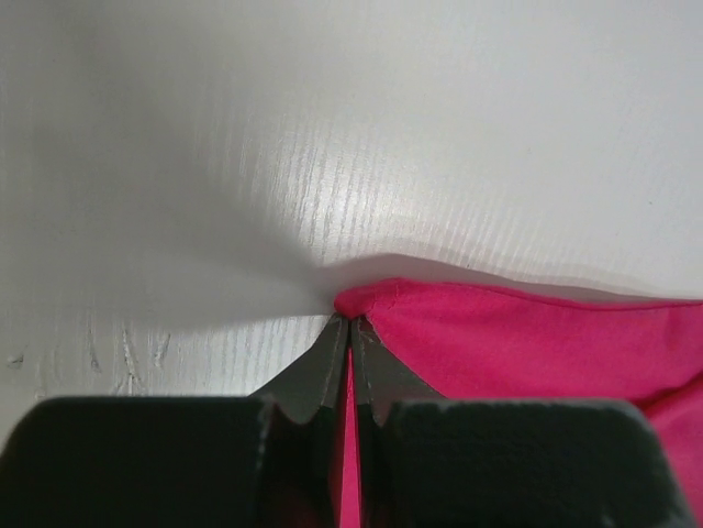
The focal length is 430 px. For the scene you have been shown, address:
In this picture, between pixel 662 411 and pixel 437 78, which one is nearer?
pixel 437 78

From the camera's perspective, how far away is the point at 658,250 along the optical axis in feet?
0.622

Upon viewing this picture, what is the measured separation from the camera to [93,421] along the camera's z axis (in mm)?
30

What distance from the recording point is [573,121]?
0.487 ft

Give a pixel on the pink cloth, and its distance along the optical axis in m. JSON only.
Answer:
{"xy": [527, 341], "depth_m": 0.172}

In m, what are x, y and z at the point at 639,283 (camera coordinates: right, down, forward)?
(0.141, 0.003, 0.195)

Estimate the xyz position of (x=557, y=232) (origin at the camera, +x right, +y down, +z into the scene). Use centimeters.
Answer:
(8.7, -1.8, 16.8)

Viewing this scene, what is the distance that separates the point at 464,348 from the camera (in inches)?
6.46

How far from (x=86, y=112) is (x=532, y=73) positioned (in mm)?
135

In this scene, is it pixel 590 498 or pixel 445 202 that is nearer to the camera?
pixel 590 498

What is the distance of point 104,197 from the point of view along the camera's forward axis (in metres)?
0.117

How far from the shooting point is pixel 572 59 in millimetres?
138

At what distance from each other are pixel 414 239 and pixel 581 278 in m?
0.087

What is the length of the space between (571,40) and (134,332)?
0.563 ft

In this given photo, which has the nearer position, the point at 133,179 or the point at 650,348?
the point at 133,179

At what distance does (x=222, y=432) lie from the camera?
0.095ft

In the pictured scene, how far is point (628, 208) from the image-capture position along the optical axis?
173 mm

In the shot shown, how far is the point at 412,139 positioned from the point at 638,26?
0.090 meters
